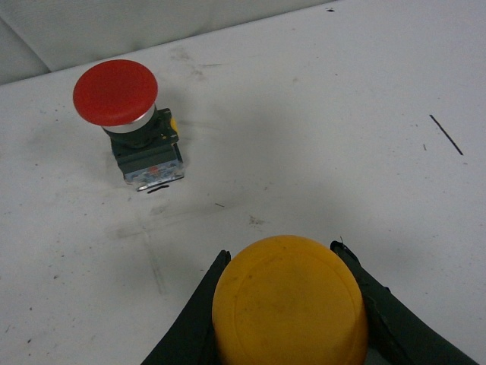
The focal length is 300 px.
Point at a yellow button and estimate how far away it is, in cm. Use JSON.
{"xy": [287, 304], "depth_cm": 6.7}
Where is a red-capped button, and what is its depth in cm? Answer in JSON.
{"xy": [115, 91], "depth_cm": 13.9}
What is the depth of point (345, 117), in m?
0.22
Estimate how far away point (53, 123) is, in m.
0.22
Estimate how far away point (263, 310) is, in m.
0.07
